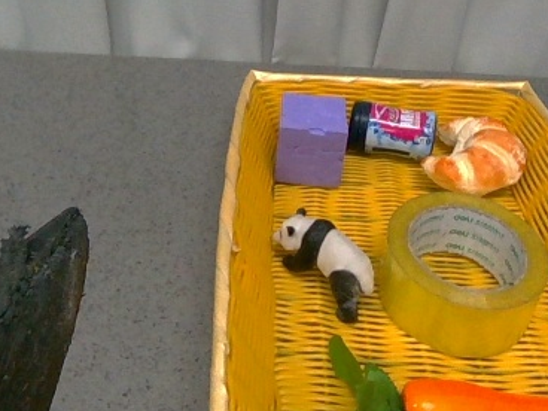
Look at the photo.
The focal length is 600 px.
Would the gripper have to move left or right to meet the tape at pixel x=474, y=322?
right
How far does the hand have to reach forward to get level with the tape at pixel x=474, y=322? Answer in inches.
about 7.1 in
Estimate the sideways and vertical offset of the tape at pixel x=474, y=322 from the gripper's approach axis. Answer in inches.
4.5 in to the right, 9.0 in down
